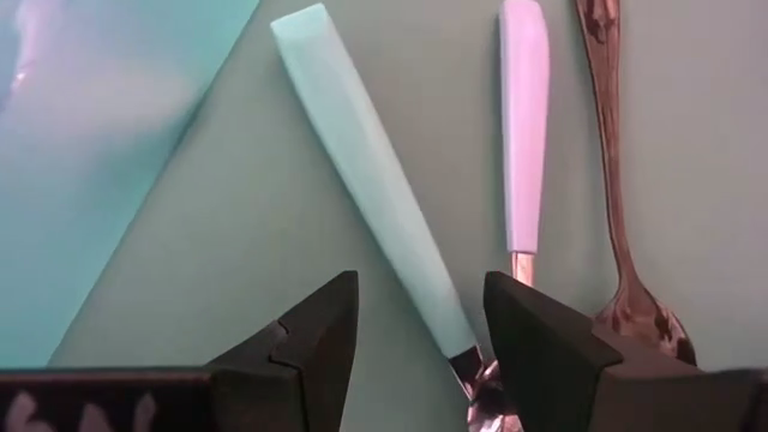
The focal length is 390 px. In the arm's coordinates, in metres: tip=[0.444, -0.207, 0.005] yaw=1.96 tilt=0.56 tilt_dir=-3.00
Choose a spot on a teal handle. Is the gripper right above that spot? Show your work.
Teal handle: pixel (438, 305)
Where the gripper would land: (423, 287)
Error right in the picture ≈ 0.003 m
Error up in the picture ≈ -0.004 m
Picture right, in the arm's axes = (cos(yaw), sin(yaw)) = (cos(1.96), sin(1.96)) = (-0.379, 0.925)
Picture up, in the arm's axes = (-sin(yaw), cos(yaw)) = (-0.925, -0.379)
Move = error right * picture right + error up * picture up = 0.003 * (-0.379, 0.925) + (-0.004) * (-0.925, -0.379) = (0.003, 0.004) m
New position = tip + move = (0.444, -0.207) + (0.003, 0.004) = (0.447, -0.203) m
Distance to move = sqrt(0.003^2 + 0.004^2) = 0.005 m
Lined up (within 0.02 m)? 0.005 < 0.02, so yes
